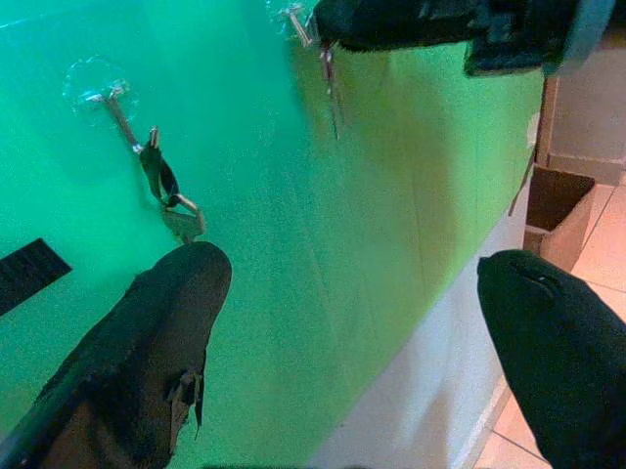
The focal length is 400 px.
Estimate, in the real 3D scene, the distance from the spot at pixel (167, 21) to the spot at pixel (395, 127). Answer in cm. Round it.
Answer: 18 centimeters
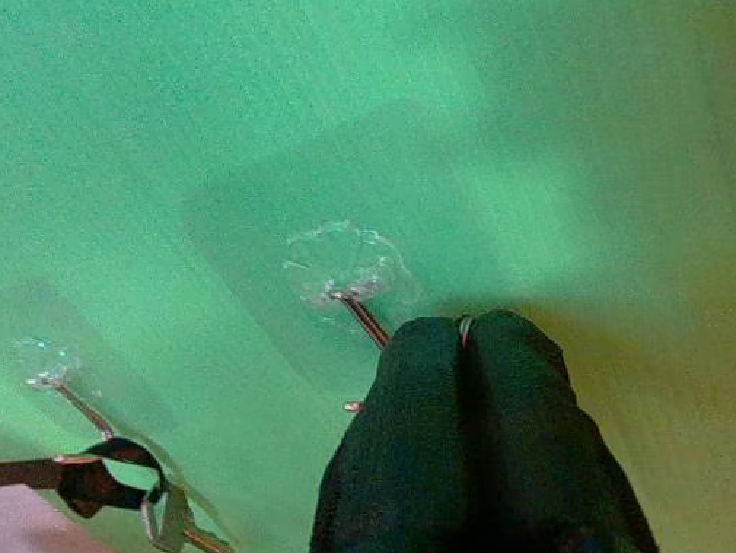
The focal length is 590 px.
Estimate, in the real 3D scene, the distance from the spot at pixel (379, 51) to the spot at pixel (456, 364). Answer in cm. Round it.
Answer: 5 centimeters
